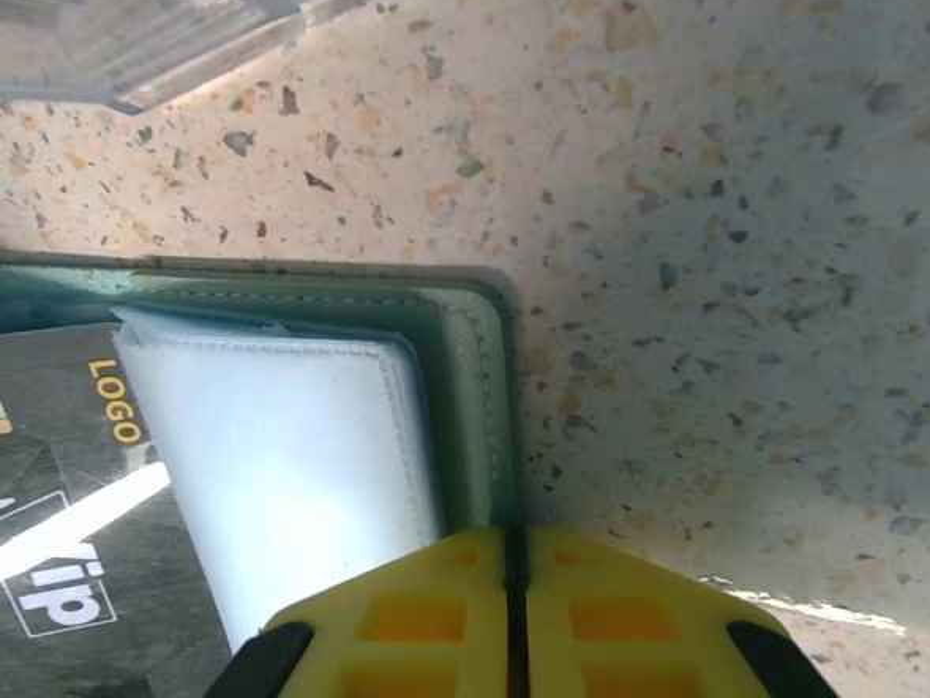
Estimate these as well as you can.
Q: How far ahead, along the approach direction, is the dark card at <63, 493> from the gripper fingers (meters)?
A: 0.017
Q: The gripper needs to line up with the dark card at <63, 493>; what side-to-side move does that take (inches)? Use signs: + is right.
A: -3.2
